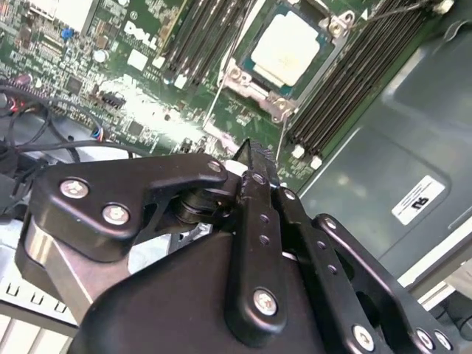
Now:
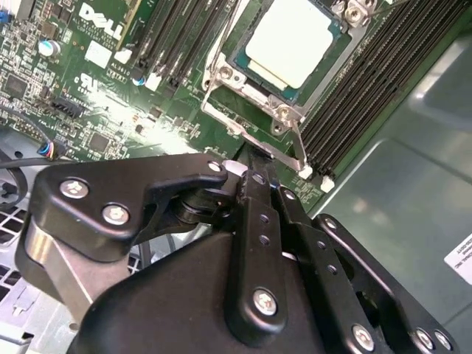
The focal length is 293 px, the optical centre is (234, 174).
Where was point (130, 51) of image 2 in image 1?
[163, 58]
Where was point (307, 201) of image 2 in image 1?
[301, 177]
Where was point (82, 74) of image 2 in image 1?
[125, 75]
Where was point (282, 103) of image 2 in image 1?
[280, 97]
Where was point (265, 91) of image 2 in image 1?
[267, 88]
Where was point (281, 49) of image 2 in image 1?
[279, 56]
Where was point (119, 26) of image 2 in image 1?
[154, 38]
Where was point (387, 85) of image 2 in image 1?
[364, 83]
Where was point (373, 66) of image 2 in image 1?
[352, 68]
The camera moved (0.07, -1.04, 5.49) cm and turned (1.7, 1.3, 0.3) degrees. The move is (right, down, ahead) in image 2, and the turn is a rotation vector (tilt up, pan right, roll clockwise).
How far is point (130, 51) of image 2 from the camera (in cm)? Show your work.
Same point in image 1: (163, 58)
Lens distortion: small
Without the rotation = (163, 58) rotated by (-1.7, -1.3, -0.3) degrees = (156, 68)
Parallax in x = 156 − 130 = 26 px
Pixels from centre = 156 − 234 = -78 px
Depth = (focal length × move right − pixels from centre × move ahead) ÷ parallax = (293 × 0.07 − (-78) × 5.49) ÷ 26 = (20.51 − (-428.22)) ÷ 26 = 448.73 ÷ 26 = 17.3 cm
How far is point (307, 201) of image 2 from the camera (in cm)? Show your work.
Same point in image 1: (301, 177)
Lens distortion: small
Without the rotation = (301, 177) rotated by (-1.7, -1.3, -0.3) degrees = (294, 185)
Parallax in y = 185 − 201 = -16 px
Pixels from centre = 185 − 174 = 11 px
Depth = (focal length × move down − pixels from centre × move ahead) ÷ parallax = (293 × (-1.04) − 11 × 5.49) ÷ (-16) = (-304.72 − 60.39) ÷ (-16) = -365.11 ÷ (-16) = 22.8 cm
